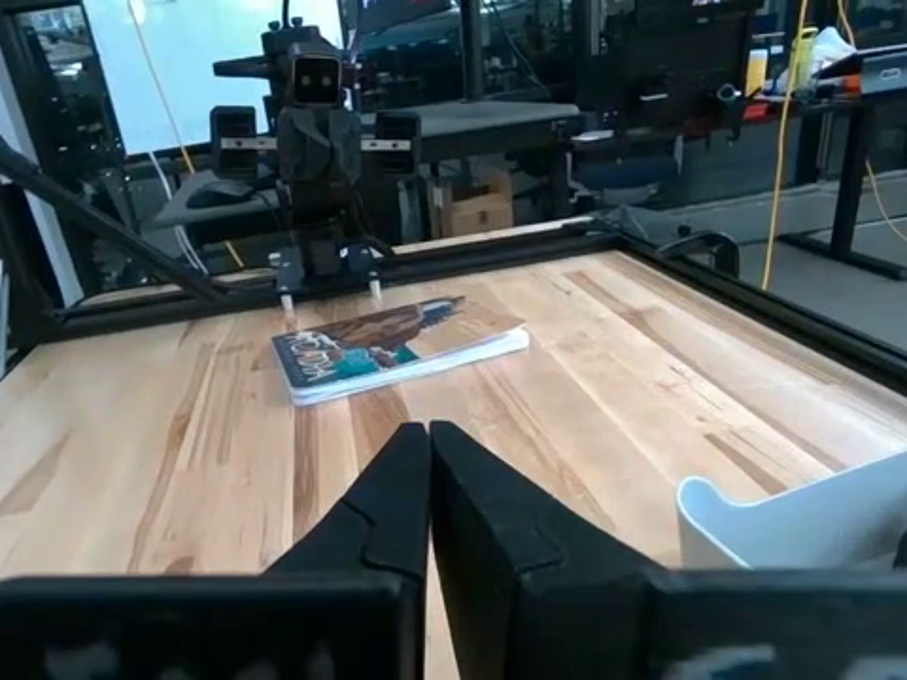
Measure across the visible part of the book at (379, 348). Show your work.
Physical size ≈ 21.4 cm
Endpoints: (283, 372), (513, 315)
Size in pixels = √((513 − 283)² + (372 − 315)²) = 237 px
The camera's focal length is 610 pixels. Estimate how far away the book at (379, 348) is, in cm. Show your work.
Distance from the camera = focal length × physical size / size in pixels = 610 × 21.4 / 237 = 55.1 cm
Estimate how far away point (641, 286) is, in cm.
63.0
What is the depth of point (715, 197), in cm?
371.6
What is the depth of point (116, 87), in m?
2.833
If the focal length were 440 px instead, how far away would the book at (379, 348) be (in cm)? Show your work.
Distance from the camera = focal length × physical size / size in pixels = 440 × 21.4 / 237 = 39.7 cm
